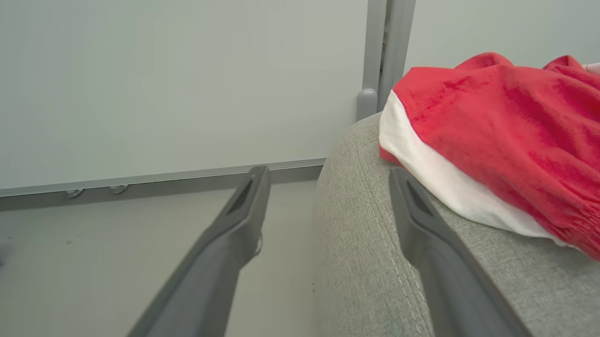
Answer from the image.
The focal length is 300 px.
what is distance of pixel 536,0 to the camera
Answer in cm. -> Approximately 48cm.
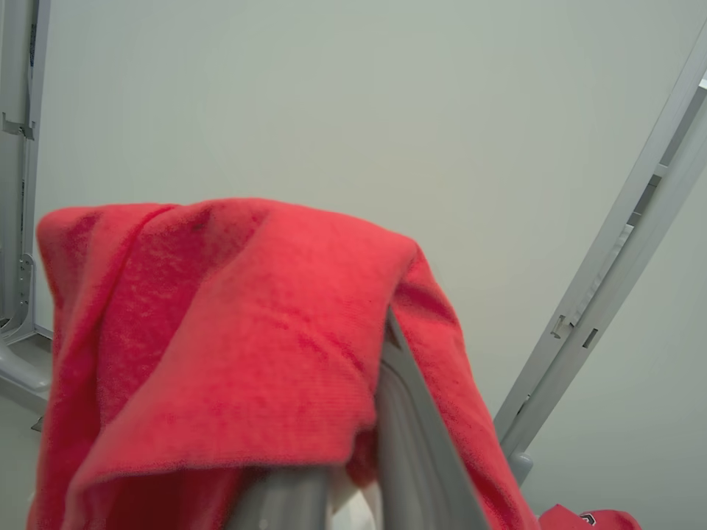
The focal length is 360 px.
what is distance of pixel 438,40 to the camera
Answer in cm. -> Approximately 52cm.
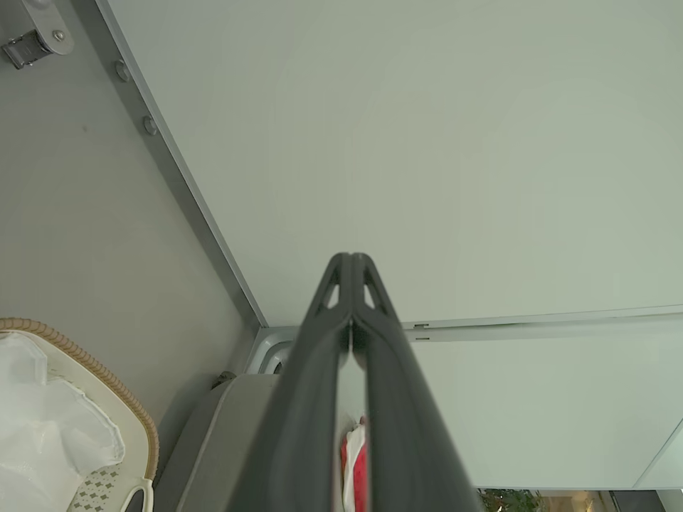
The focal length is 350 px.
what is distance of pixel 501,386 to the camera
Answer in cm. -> Approximately 91cm.
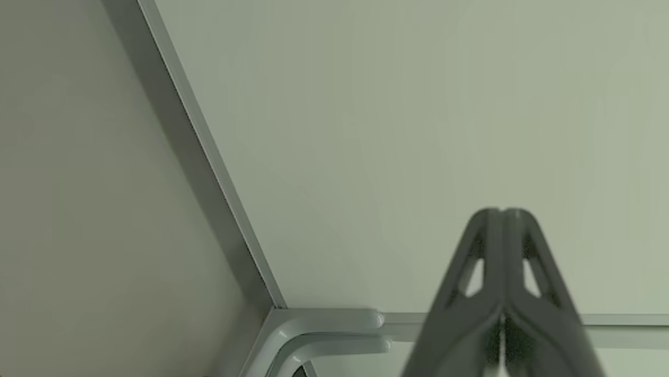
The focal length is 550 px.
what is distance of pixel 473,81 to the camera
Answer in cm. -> Approximately 63cm.
